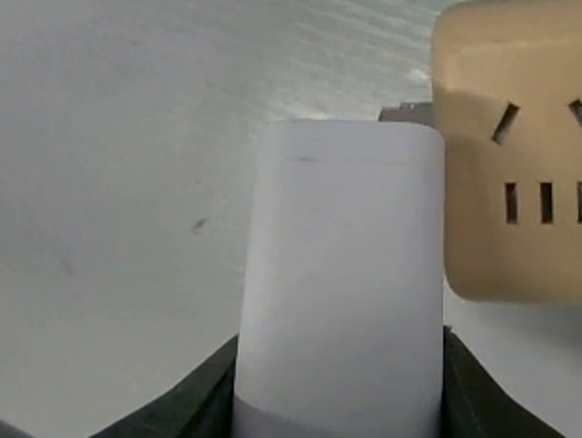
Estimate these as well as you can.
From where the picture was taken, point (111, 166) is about 0.247 meters away.
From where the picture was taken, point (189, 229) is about 0.238 meters away.
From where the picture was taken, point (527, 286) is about 0.134 meters away.
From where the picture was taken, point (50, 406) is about 0.286 meters away.
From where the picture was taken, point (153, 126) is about 0.235 meters away.
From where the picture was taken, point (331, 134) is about 0.122 meters away.
